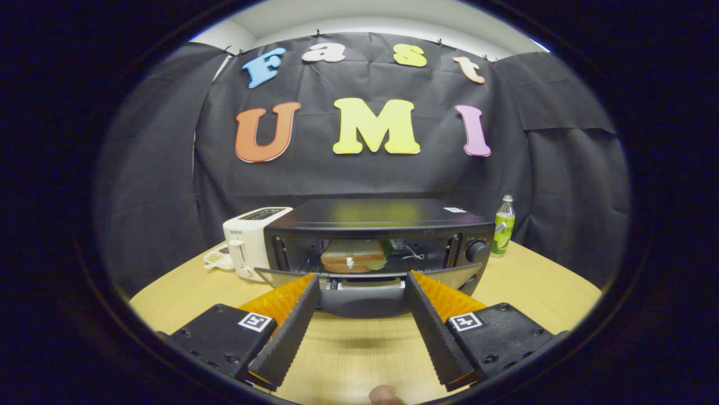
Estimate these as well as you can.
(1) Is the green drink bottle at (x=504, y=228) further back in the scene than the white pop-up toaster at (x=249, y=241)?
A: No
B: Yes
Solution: B
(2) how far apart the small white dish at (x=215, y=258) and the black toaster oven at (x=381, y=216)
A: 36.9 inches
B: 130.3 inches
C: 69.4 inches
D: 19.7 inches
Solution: D
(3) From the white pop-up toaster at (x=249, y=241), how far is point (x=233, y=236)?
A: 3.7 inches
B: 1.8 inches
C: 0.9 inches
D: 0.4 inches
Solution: B
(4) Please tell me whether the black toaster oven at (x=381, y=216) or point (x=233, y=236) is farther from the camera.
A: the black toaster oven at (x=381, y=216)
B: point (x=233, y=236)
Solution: B
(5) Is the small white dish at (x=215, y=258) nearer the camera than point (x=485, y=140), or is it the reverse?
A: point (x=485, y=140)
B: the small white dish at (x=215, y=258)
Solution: B
